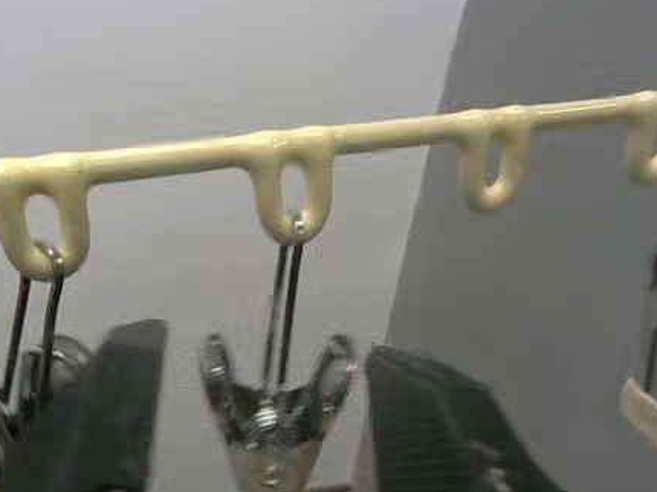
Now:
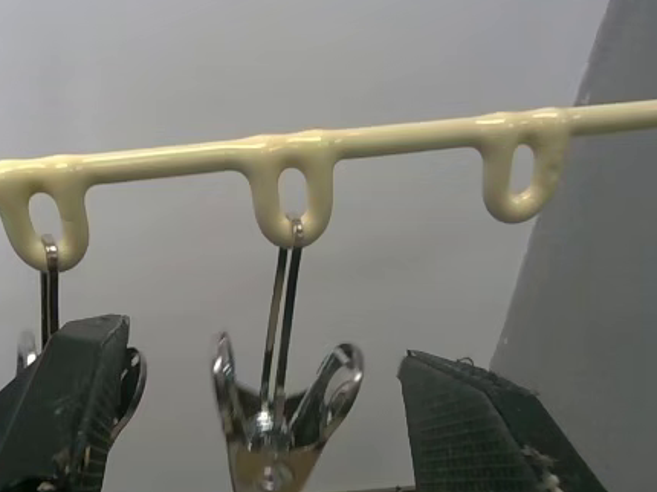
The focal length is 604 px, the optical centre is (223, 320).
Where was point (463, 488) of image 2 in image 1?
on the gripper
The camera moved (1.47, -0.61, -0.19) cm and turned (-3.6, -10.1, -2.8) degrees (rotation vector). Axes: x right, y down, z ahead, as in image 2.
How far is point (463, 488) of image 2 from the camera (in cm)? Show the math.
Same point in image 1: it moves with the camera, so can't triangulate
Estimated depth ≈ 8.3 cm
